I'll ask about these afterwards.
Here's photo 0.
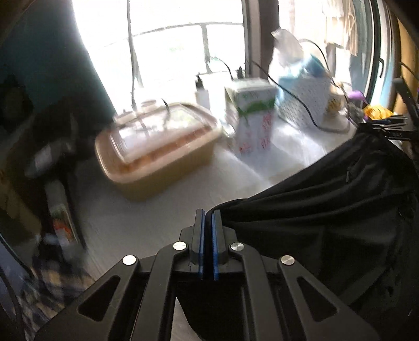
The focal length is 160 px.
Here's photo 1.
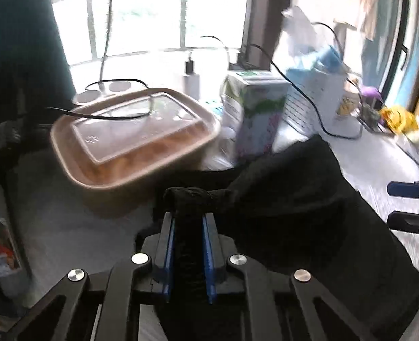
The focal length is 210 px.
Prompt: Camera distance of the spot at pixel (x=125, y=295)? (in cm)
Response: 5.5 centimetres

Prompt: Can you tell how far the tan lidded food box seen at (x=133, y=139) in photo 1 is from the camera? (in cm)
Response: 17.2 centimetres

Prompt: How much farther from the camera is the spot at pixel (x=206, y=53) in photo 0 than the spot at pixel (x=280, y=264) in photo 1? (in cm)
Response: 130.2 centimetres

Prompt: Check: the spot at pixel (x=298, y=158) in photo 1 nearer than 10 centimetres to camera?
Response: no

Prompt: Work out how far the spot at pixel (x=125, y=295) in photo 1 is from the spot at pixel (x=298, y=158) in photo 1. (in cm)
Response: 22.6 centimetres

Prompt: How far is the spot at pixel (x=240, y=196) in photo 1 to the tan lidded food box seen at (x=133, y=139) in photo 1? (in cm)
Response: 10.5 centimetres

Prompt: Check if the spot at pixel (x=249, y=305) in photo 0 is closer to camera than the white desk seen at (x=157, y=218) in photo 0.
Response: yes

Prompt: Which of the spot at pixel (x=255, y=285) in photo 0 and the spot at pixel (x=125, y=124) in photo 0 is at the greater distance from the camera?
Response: the spot at pixel (x=125, y=124) in photo 0

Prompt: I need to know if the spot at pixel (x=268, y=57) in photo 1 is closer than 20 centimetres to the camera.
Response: no

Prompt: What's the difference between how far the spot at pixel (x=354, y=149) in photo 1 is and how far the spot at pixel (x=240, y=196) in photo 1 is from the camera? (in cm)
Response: 14.8 centimetres

